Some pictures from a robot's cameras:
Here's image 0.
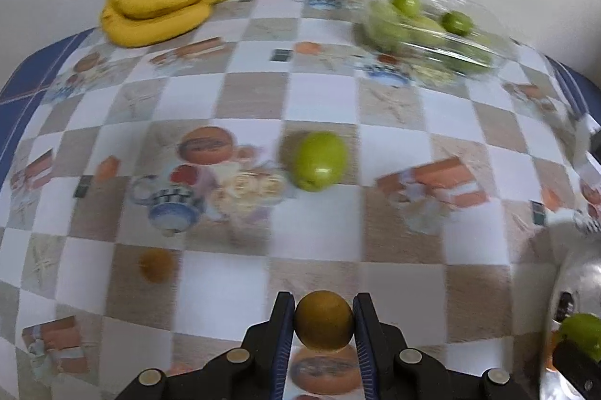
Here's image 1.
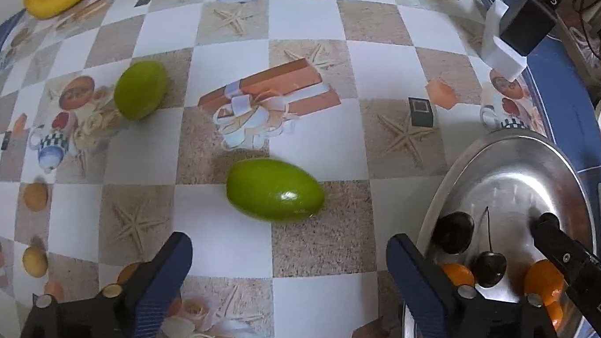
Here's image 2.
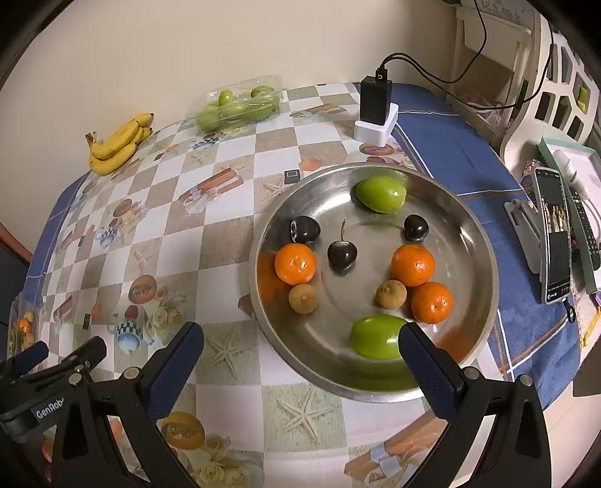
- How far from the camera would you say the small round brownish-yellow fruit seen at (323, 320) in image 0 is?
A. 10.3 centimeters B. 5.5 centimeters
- A. 10.3 centimeters
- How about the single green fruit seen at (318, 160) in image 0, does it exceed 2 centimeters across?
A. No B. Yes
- B. Yes
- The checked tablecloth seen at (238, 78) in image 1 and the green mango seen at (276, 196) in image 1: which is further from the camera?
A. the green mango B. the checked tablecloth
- B. the checked tablecloth
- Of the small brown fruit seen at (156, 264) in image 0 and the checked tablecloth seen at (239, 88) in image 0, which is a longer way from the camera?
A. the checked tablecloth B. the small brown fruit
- A. the checked tablecloth
